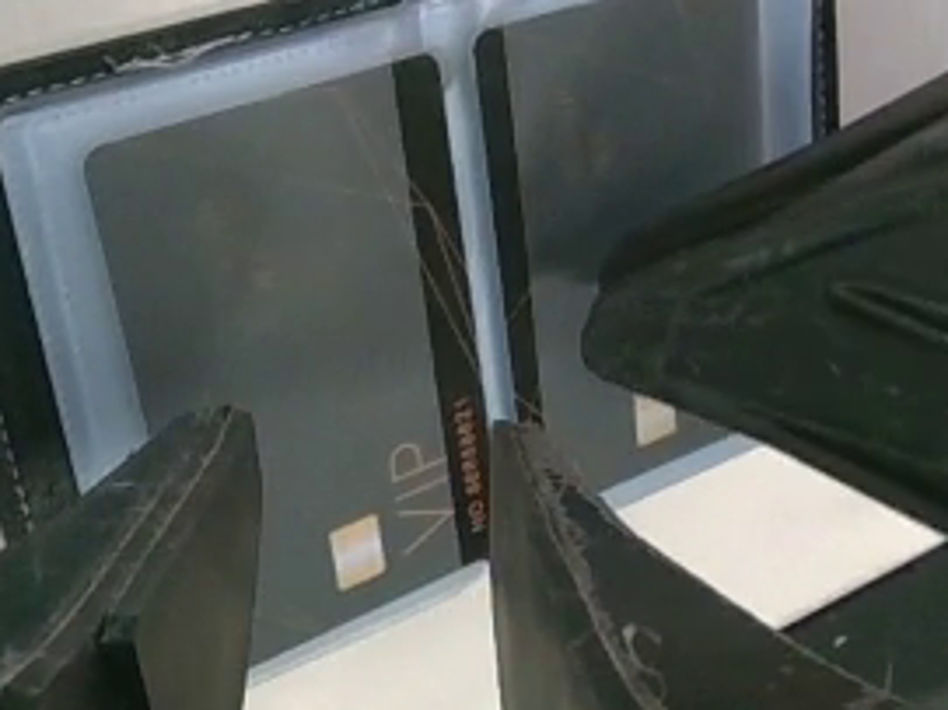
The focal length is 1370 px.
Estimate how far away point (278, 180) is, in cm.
19.1
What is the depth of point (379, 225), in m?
0.201
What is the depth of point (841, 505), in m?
0.291
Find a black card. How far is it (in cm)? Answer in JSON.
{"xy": [278, 236], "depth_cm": 19.3}
